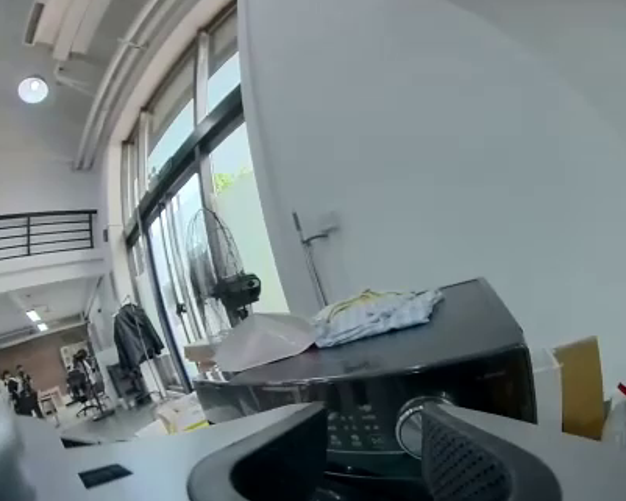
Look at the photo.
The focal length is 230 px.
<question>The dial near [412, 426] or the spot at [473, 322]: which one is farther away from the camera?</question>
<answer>The spot at [473, 322].</answer>
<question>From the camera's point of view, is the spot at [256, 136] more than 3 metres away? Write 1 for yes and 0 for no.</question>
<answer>0</answer>
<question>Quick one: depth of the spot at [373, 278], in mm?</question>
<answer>~961 millimetres.</answer>
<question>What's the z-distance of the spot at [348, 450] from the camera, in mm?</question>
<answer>~212 millimetres.</answer>
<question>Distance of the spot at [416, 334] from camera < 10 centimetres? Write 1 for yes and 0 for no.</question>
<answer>0</answer>
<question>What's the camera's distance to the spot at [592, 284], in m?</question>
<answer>~0.46 metres.</answer>
